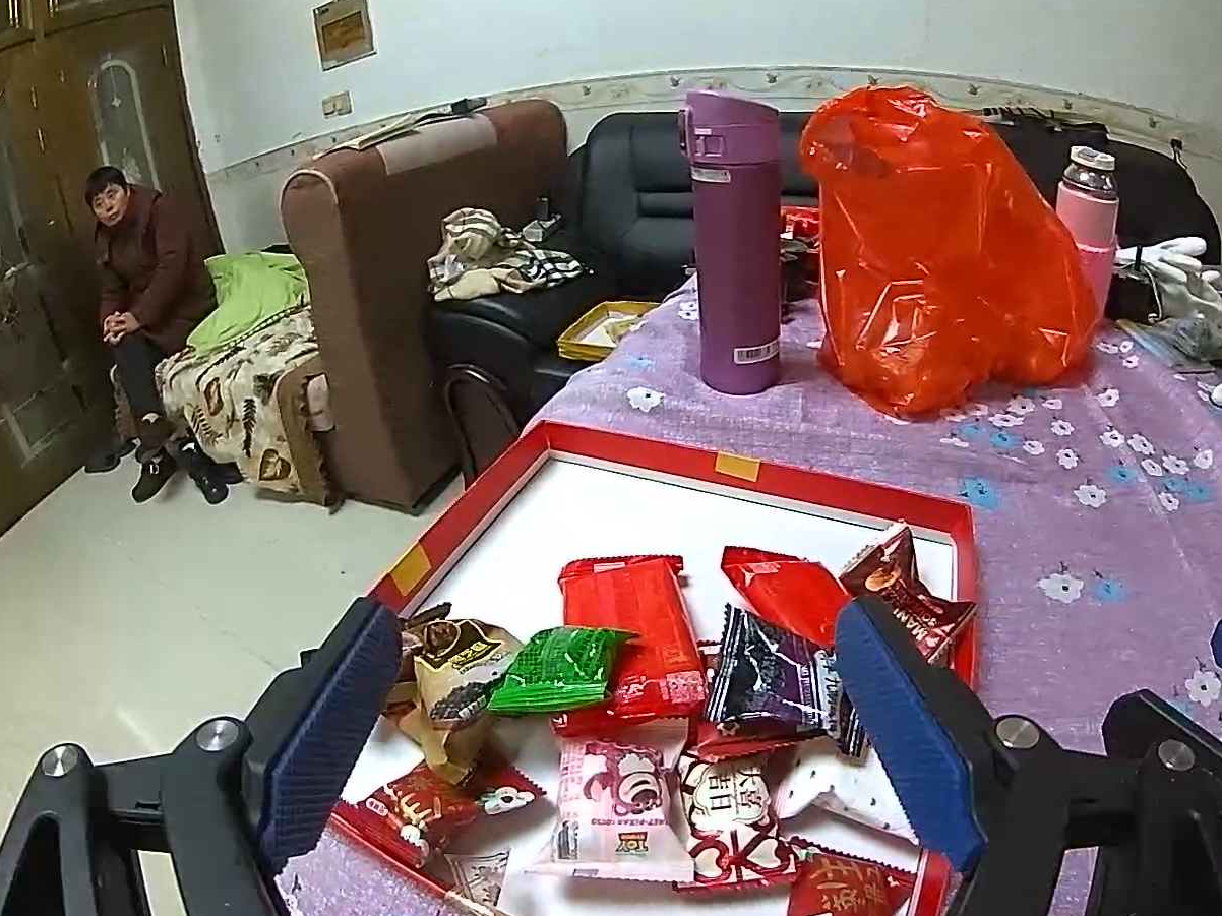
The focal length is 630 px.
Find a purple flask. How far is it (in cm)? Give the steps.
Location: (735, 240)
Edges: (694, 246), (780, 240)
Span in the image = √((780 − 694)² + (246 − 240)²) = 86 px
Physical span ≈ 6.1 cm
Depth = focal length × physical span ÷ span in the image = 630 × 6.1 ÷ 86 = 44.7 cm
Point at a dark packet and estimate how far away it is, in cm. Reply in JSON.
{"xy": [766, 687], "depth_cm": 19.4}
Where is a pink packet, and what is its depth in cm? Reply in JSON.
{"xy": [618, 809], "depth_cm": 17.8}
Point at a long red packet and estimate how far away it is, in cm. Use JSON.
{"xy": [643, 648], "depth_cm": 23.3}
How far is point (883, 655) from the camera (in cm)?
8.9
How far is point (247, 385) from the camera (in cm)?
153.2
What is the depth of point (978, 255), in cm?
37.4
